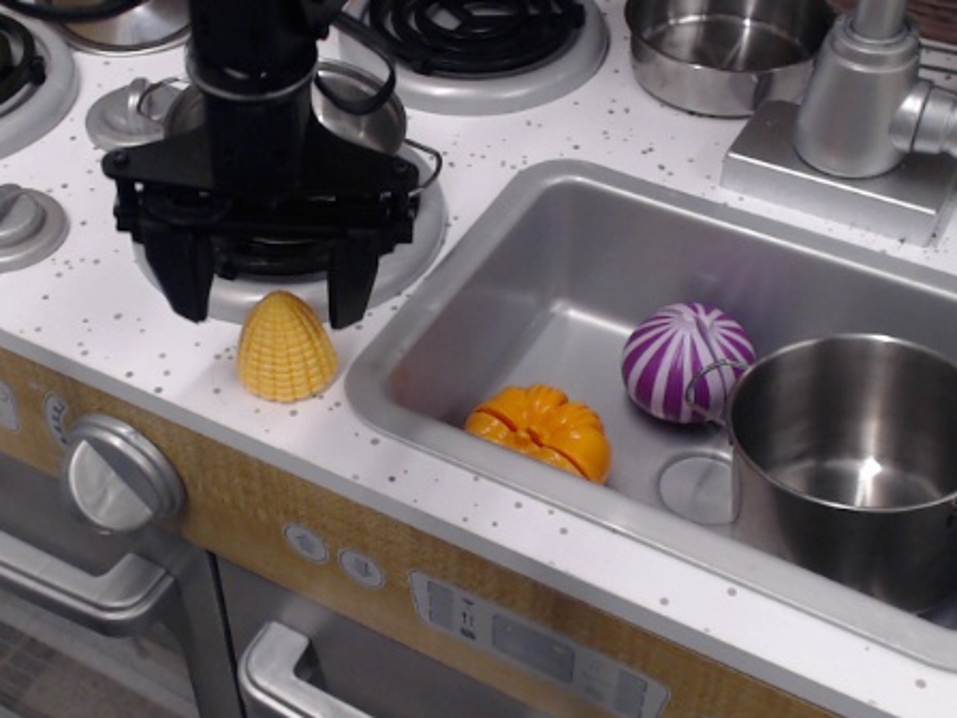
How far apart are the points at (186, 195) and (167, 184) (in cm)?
2.0
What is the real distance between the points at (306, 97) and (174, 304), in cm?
9.0
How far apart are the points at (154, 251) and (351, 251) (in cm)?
6.6
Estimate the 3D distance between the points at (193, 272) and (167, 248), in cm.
1.8
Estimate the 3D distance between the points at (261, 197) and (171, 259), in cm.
4.3
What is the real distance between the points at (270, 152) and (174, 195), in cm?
4.4
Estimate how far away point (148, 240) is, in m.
0.43
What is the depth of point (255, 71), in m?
0.38
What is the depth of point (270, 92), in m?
0.38
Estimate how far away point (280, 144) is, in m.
0.40
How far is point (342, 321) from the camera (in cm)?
46.5
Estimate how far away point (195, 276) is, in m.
0.46
